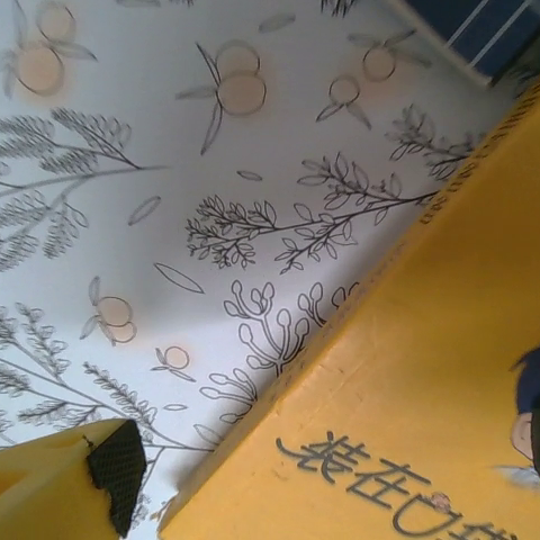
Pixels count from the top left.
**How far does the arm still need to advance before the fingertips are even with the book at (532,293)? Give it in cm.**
0.7 cm

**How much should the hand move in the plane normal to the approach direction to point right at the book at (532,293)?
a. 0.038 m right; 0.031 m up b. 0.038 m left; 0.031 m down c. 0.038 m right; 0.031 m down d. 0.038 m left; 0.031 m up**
a

